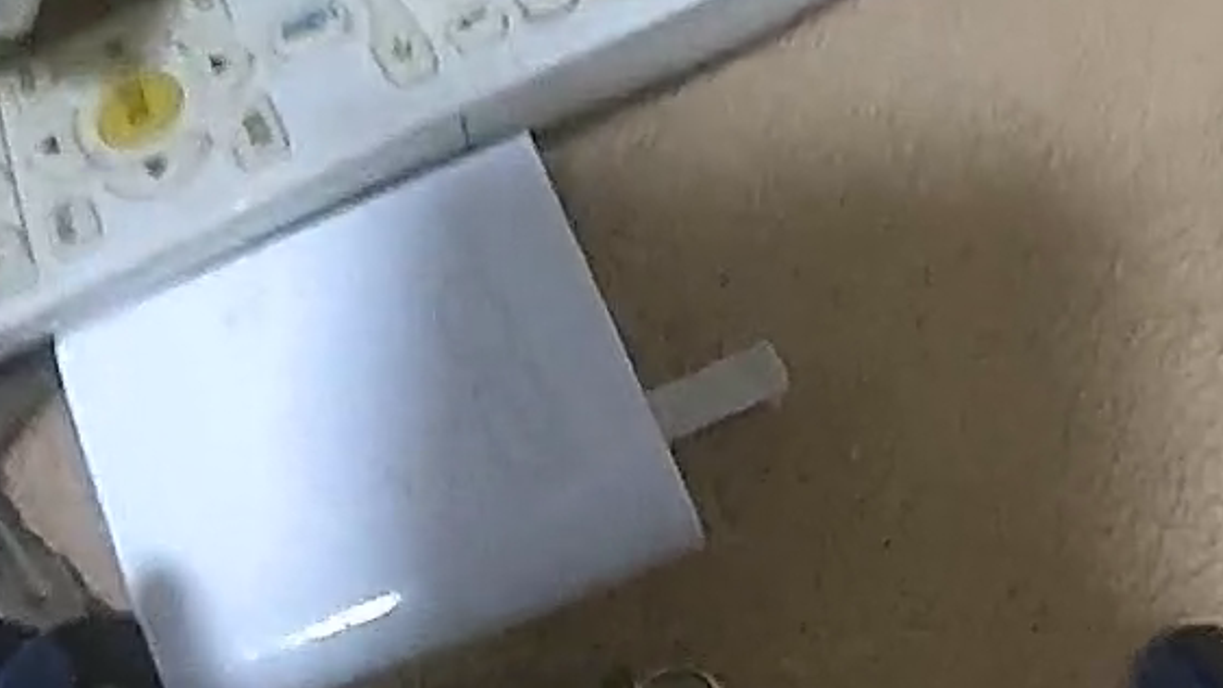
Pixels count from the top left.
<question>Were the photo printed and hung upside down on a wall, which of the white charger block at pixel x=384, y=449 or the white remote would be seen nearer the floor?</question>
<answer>the white remote</answer>
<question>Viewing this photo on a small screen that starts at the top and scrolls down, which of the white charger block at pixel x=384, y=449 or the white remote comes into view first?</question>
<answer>the white remote</answer>
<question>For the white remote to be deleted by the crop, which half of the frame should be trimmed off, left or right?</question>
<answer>left</answer>
